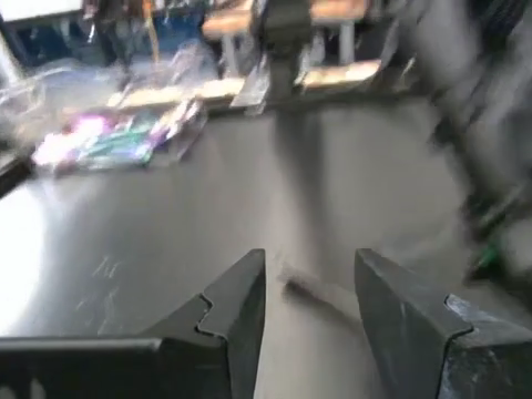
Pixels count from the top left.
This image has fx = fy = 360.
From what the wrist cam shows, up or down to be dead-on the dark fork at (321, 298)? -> Down.
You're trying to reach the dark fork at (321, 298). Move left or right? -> Hmm, right.
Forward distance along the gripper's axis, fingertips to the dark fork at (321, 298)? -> That'd be 0.106 metres.
